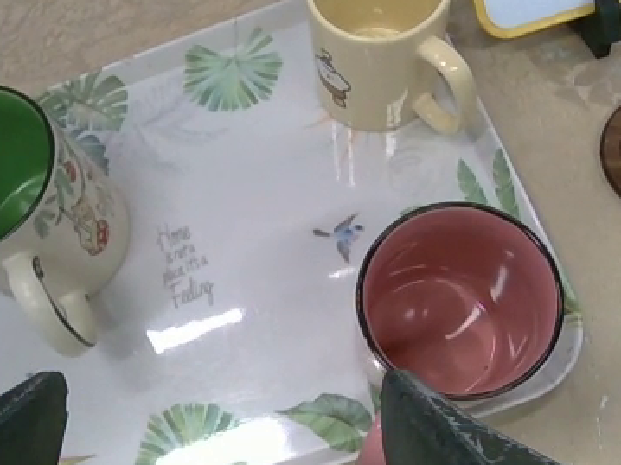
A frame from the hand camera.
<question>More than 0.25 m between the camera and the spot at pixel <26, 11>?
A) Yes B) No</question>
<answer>A</answer>
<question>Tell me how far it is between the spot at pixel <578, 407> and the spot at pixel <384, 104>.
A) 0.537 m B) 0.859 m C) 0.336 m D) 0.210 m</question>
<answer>D</answer>
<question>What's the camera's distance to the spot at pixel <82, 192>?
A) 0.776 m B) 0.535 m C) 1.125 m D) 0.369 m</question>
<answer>D</answer>
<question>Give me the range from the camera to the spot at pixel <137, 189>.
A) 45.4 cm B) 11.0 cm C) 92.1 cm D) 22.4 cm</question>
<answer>A</answer>
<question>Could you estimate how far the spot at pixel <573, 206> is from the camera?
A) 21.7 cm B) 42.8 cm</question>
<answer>B</answer>
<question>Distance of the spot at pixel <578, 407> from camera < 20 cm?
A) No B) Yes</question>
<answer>A</answer>
